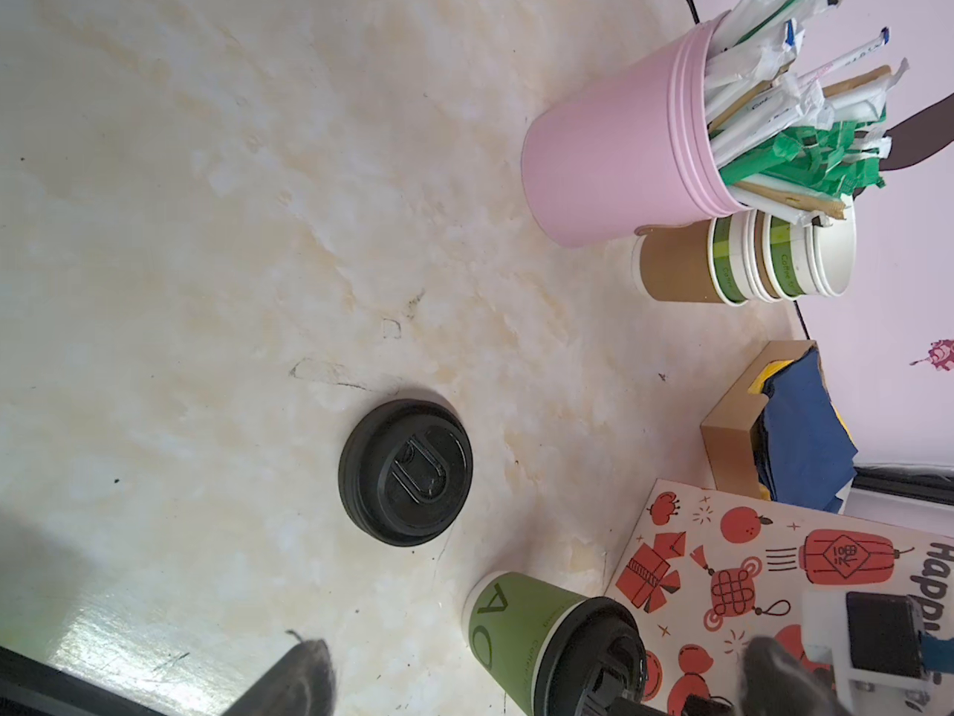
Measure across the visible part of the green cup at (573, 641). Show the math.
Actual size ~ 8.7 cm
Edge pixels: (507, 694), (620, 604)
Apparent size = sqrt((620 - 507)**2 + (694 - 604)**2) = 144 px
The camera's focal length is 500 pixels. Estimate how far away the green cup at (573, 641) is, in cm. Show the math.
Distance from the camera = focal length * actual size / apparent size = 500 * 8.7 / 144 = 30.2 cm
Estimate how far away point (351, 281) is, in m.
0.31
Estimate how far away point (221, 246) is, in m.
0.27
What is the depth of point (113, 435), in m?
0.24
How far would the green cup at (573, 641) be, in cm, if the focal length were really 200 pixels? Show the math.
Distance from the camera = focal length * actual size / apparent size = 200 * 8.7 / 144 = 12.1 cm
